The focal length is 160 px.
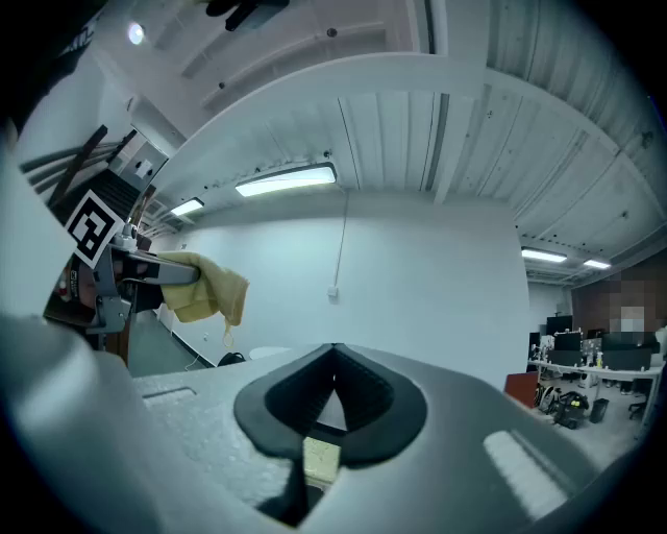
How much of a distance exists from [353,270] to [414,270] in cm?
53.9

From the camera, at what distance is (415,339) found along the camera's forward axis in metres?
1.121

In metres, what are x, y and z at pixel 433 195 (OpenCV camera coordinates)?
(1.057, -0.773, 1.445)

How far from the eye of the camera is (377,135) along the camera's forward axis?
1082 millimetres

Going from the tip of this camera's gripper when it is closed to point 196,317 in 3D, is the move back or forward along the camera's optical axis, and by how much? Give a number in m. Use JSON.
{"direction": "forward", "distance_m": 0.081}

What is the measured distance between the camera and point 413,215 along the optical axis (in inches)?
56.81

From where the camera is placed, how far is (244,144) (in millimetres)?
1262

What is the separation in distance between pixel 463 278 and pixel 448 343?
1.827 ft

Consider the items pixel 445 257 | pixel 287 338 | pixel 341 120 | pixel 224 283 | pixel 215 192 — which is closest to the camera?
pixel 224 283

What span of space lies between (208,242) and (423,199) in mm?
3307

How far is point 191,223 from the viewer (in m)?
2.824

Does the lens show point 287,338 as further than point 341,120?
Yes

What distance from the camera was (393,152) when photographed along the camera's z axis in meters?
1.213

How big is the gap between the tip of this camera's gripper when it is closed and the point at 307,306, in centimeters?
140.9

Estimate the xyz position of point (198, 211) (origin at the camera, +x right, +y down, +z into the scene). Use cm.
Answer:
(-295.1, -122.6, 269.1)

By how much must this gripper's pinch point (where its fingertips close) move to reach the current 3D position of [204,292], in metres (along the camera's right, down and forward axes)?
(-0.184, -0.016, 0.086)

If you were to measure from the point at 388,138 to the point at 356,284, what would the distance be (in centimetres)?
132.0

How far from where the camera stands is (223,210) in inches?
100.38

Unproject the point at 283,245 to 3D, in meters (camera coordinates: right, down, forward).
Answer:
(-0.587, -0.255, 1.776)

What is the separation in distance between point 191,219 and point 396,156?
432.0 cm

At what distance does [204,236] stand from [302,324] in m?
2.677

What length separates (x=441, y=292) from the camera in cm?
116.4

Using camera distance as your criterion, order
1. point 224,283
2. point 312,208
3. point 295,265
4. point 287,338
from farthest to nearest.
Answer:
point 312,208, point 295,265, point 287,338, point 224,283

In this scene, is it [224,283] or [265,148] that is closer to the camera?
[224,283]

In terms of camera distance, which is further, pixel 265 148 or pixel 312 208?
pixel 312 208

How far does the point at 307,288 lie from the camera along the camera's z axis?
151.6cm

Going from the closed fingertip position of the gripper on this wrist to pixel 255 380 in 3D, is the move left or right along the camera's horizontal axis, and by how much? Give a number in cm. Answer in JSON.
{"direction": "left", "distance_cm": 2.9}
